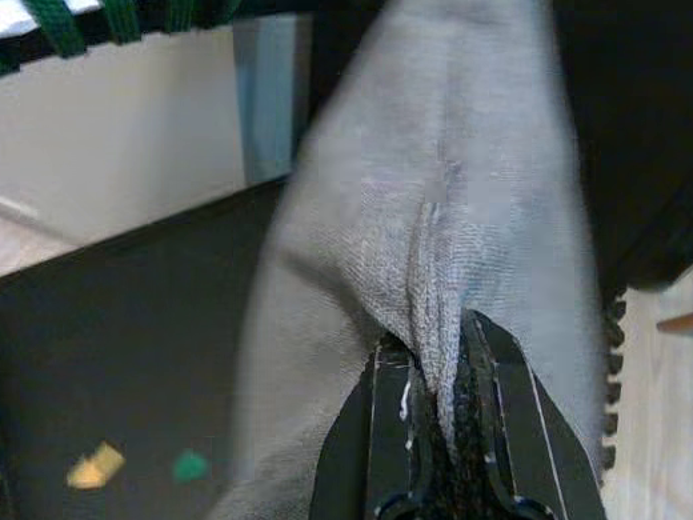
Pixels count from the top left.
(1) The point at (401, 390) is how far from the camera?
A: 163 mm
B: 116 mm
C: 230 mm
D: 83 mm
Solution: D
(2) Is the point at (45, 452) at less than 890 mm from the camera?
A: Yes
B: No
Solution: A
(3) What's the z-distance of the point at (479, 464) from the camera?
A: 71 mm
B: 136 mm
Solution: A
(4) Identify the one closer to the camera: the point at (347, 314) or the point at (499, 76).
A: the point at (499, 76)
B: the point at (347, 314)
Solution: B
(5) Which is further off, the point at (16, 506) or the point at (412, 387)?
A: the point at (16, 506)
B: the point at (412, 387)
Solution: A
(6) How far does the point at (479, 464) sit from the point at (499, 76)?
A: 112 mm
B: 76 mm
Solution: A
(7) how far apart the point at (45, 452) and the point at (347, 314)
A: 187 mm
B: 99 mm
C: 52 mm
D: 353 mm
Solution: D
